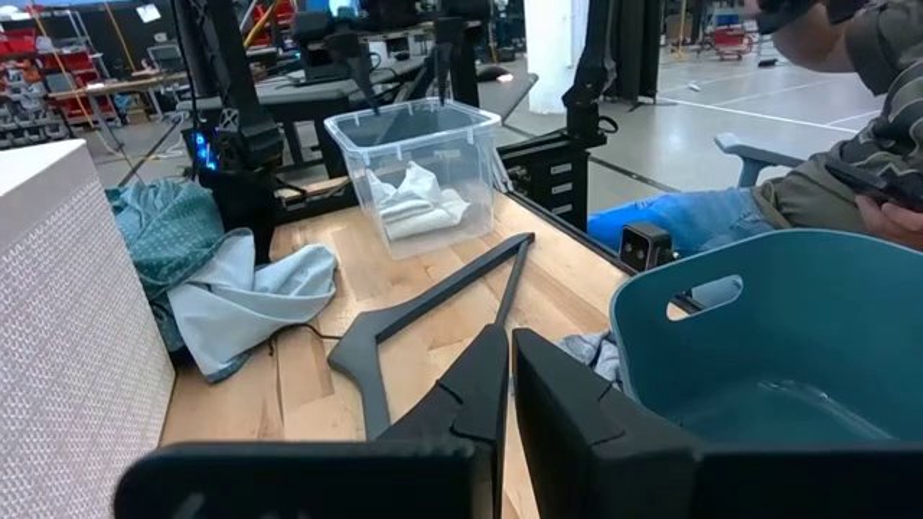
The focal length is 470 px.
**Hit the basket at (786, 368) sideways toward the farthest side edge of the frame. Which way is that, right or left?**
left

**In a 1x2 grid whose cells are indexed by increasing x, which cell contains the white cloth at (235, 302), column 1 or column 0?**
column 0

